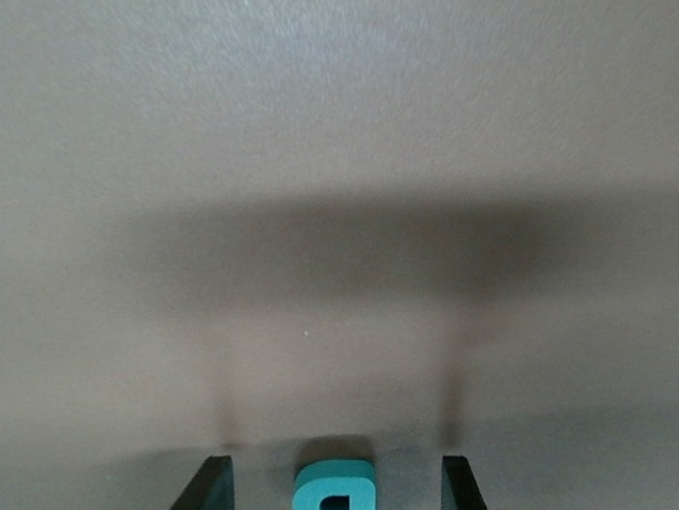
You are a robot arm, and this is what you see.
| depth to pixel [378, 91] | 131 millimeters. |
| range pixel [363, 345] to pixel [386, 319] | 10 millimeters. |
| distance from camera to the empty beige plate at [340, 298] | Can't see any empty beige plate. |
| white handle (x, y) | Not in the image. |
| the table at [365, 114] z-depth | 133 millimeters. |
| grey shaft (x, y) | No grey shaft visible. |
